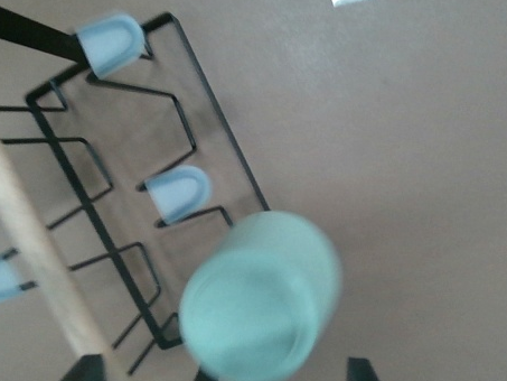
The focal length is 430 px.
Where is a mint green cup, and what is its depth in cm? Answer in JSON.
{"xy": [257, 299], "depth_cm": 18.4}
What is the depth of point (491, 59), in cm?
29.5
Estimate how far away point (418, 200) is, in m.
0.318
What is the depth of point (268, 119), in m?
0.320
